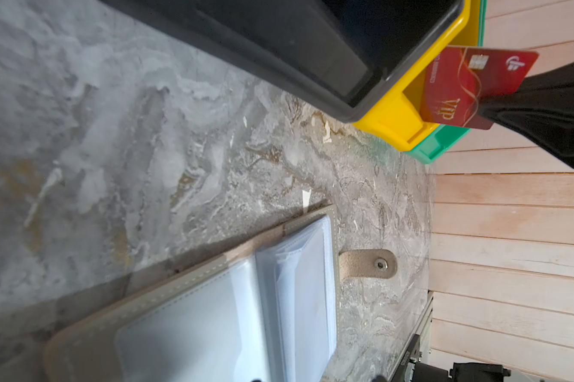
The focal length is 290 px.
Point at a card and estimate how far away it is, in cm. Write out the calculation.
Pixel: (470, 73)
Edge pixels: (473, 127), (483, 48)
Size in the image = sqrt((483 - 473)**2 + (127 - 48)**2) = 80 px
Real size ~ 5.2 cm
Distance = focal length * real size / size in the image = 290 * 5.2 / 80 = 18.9 cm
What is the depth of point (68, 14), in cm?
7.3
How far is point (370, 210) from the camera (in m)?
0.280
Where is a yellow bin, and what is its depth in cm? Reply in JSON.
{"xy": [393, 121], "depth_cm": 18.7}
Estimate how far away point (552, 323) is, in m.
0.634
